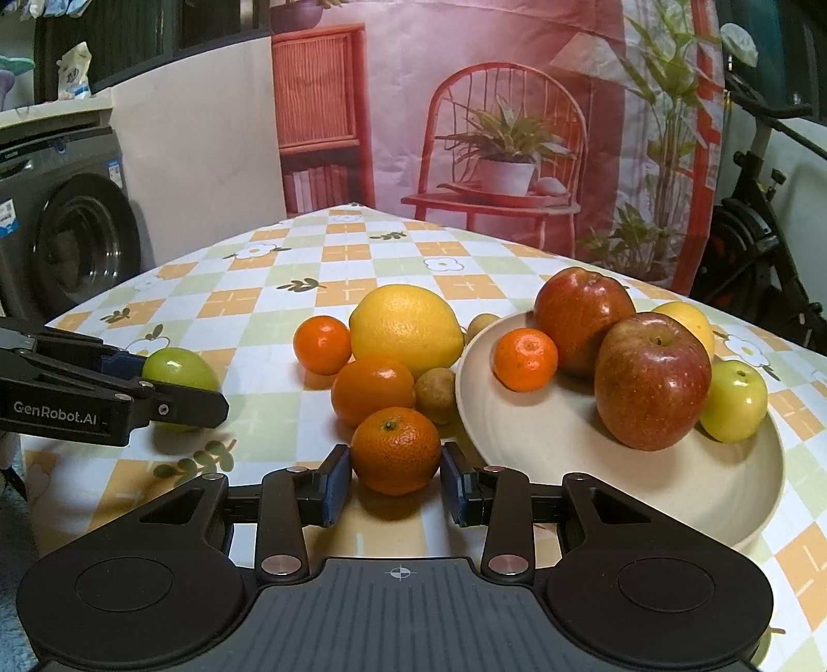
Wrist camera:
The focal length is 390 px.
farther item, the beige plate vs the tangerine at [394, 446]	beige plate
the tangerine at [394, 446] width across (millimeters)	31
